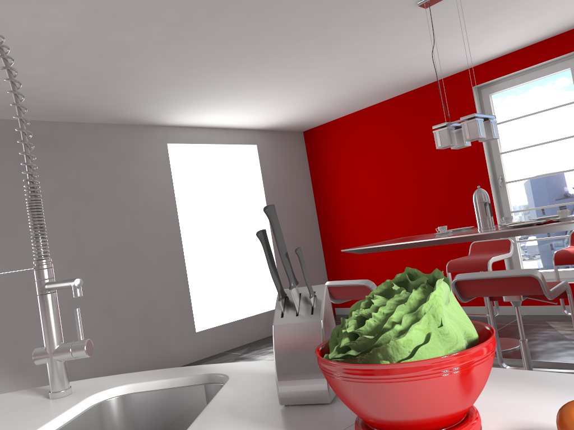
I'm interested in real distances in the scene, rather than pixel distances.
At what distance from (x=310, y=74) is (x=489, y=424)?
4232mm

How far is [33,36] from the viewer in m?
3.00

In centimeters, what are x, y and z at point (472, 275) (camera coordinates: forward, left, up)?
(227, -85, -28)

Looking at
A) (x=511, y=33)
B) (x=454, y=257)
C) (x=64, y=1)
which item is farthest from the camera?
(x=454, y=257)

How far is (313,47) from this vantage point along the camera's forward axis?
391cm

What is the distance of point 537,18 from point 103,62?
344 centimetres

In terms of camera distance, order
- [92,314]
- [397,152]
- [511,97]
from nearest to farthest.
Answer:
[92,314] < [511,97] < [397,152]

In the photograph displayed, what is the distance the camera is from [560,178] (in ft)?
15.7

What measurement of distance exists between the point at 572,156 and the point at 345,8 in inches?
111

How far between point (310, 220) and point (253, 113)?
190 centimetres

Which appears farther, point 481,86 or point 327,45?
point 481,86

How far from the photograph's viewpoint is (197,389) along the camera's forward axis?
3.63 feet

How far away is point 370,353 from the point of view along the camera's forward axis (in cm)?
58

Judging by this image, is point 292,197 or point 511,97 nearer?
point 511,97

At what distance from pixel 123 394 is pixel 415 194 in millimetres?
5088

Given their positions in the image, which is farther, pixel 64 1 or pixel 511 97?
pixel 511 97

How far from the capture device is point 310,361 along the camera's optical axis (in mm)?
800

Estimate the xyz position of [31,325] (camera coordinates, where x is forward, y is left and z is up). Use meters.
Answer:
(4.32, 2.23, -0.96)

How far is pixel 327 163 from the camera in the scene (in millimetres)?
6746

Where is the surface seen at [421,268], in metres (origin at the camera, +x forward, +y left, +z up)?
(5.83, -1.58, -0.63)

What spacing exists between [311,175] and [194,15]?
408cm

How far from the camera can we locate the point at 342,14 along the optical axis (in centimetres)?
340

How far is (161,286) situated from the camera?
5211mm
